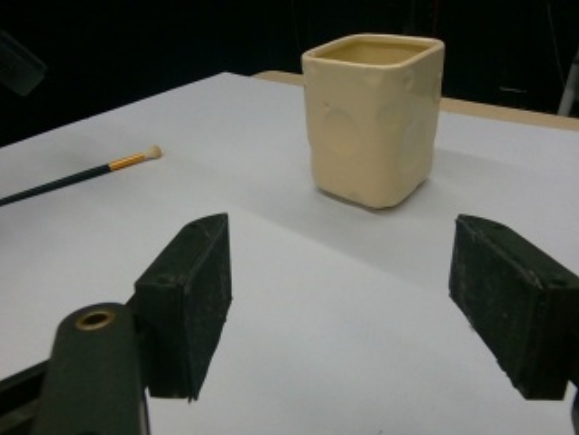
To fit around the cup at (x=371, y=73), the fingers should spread 9.6 cm.
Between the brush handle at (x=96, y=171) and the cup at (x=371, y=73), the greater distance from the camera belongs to the brush handle.
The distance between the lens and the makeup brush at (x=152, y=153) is 40.9 cm.
